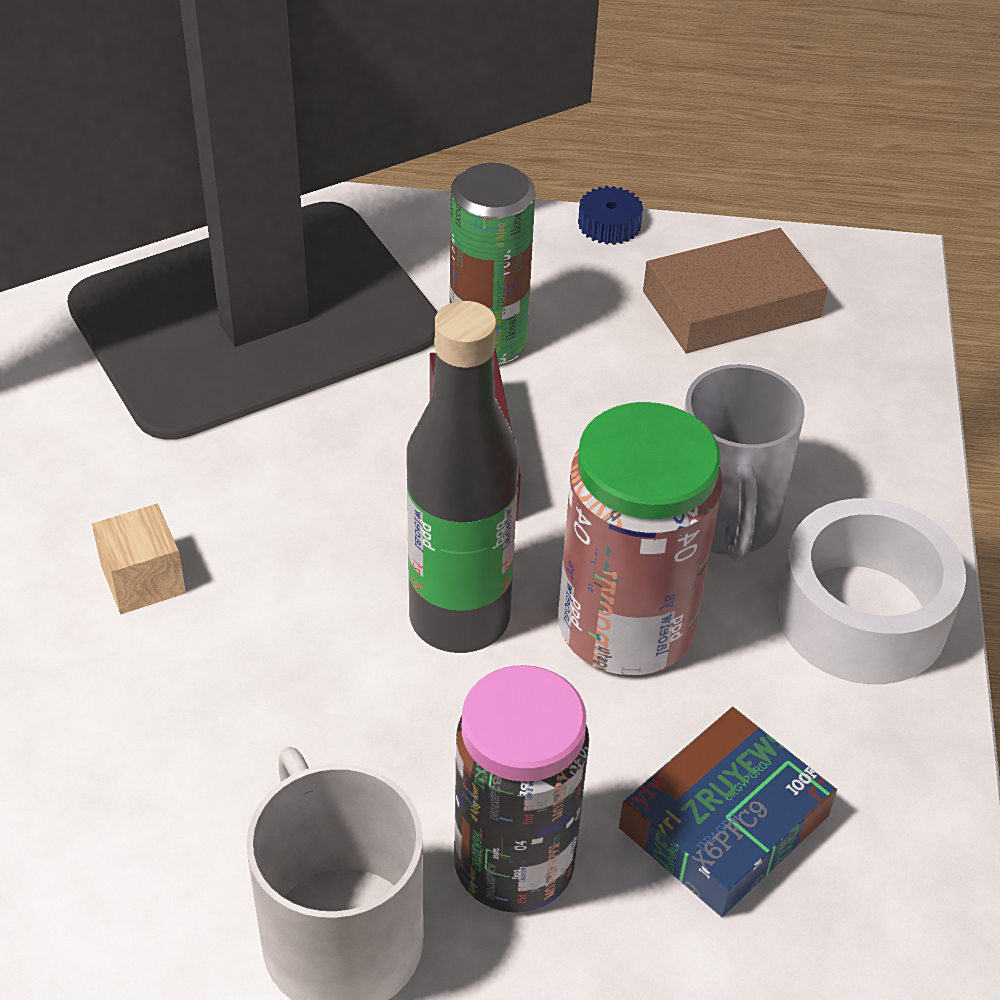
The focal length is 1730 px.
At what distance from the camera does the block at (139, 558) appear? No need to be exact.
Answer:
The range from the camera to the block at (139, 558) is 99 centimetres.
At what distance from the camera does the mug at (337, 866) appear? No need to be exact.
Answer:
The range from the camera to the mug at (337, 866) is 90 centimetres.
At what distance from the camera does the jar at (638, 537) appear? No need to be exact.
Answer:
The range from the camera to the jar at (638, 537) is 90 centimetres.
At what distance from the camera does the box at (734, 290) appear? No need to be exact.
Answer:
The range from the camera to the box at (734, 290) is 118 centimetres.
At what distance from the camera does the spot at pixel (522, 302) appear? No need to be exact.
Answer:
The range from the camera to the spot at pixel (522, 302) is 113 centimetres.
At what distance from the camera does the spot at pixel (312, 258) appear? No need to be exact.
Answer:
The range from the camera to the spot at pixel (312, 258) is 122 centimetres.
